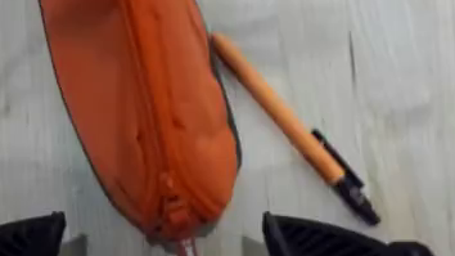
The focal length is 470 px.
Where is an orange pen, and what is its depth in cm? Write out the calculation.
Location: (289, 128)
Edge pixels: (215, 33), (379, 221)
Span in pixels = √((379 - 215)² + (221 - 33)²) = 249 px
Physical span ≈ 14.6 cm
Depth = focal length · physical span / span in pixels = 470 · 14.6 / 249 = 27.6 cm
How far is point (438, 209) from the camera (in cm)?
28.1
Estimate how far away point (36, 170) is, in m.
0.27
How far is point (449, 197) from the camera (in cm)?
28.2
